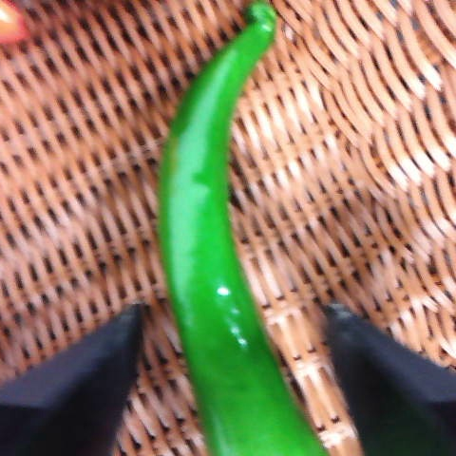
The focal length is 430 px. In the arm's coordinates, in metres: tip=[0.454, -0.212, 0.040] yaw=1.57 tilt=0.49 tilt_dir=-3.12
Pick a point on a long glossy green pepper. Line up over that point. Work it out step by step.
Long glossy green pepper: pixel (209, 284)
Where the gripper would land: (234, 315)
Offset right in the picture ≈ -0.007 m
Offset up in the picture ≈ 0.010 m
Picture right, in the arm's axes = (cos(yaw), sin(yaw)) = (cos(1.57), sin(1.57)) = (0.001, 1.000)
Picture up, in the arm's axes = (-sin(yaw), cos(yaw)) = (-1.000, 0.001)
Move = offset right × picture right + offset up × picture up = -0.007 × (0.001, 1.000) + 0.010 × (-1.000, 0.001) = (-0.010, -0.007) m
Goal = tip + move = (0.454, -0.212) + (-0.010, -0.007) = (0.444, -0.219) m
Length of the move = √((-0.010)² + (-0.007)²) = 0.012 m
Lined up to begin with (within 0.02 m)? 0.012 < 0.02, so yes
